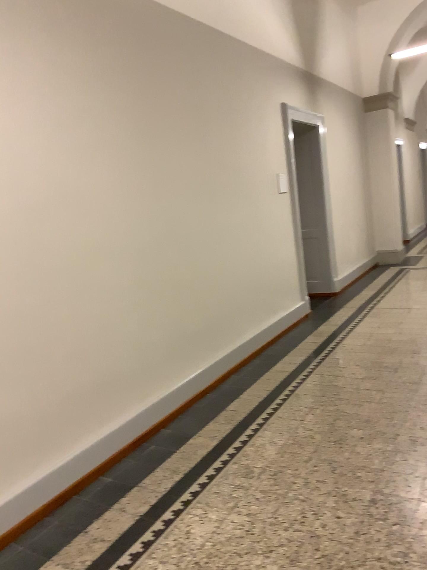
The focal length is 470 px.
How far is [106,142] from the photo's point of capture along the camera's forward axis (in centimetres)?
297

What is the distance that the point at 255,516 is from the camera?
225 centimetres

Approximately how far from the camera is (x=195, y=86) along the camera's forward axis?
151 inches

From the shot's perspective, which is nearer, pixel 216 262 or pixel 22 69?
pixel 22 69

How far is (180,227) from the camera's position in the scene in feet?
11.8

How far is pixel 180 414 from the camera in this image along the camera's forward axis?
3.45m

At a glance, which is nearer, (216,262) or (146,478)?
(146,478)

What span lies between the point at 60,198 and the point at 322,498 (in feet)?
6.87

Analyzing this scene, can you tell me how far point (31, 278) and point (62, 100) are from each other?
1035 mm

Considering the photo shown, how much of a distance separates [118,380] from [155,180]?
4.64 ft

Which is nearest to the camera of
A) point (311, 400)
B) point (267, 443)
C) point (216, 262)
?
point (267, 443)

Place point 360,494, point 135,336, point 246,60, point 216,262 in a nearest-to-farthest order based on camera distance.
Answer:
point 360,494, point 135,336, point 216,262, point 246,60

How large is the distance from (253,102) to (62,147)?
2624 millimetres

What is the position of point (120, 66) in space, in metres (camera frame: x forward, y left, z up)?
(3.09, 0.60, 1.39)

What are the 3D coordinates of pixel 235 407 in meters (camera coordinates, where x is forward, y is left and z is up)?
(3.47, -0.17, -0.95)

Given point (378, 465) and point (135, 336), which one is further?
point (135, 336)

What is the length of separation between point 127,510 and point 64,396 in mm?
687

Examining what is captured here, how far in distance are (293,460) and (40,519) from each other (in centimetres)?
137

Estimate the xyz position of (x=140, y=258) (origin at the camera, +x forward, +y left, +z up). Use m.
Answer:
(3.21, 0.49, 0.14)

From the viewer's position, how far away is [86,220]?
2.81m

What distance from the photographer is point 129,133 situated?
10.3 ft

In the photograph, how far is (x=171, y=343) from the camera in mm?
3475

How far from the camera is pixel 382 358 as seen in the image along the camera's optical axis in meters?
4.04
